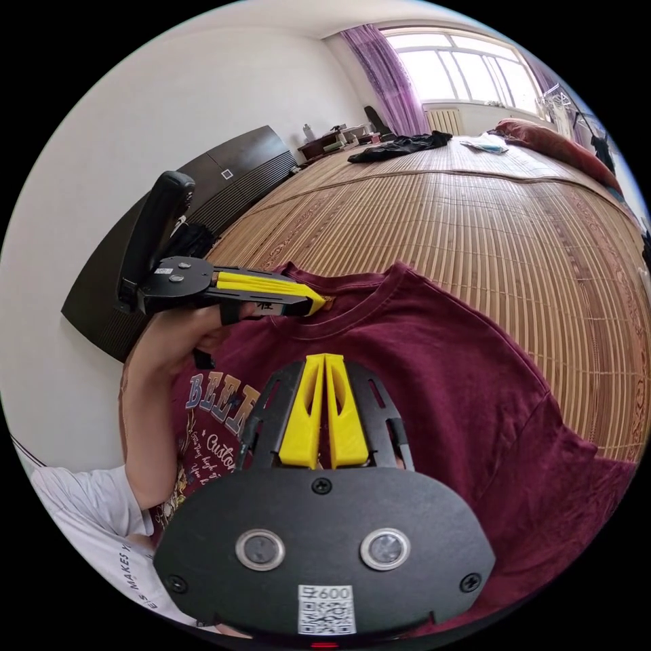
the spot at x=462, y=465 distance to camera ... 117 mm
extra camera distance the spot at x=394, y=333 compared to the spot at x=264, y=441 ... 148 mm
viewer distance to the spot at x=464, y=199 ... 288 mm
real distance the spot at x=302, y=350 to the spot at x=462, y=465 ... 228 mm
farther item, the spot at x=300, y=262 vs the spot at x=489, y=311 ... the spot at x=300, y=262
the spot at x=302, y=350 camera range ... 260 mm
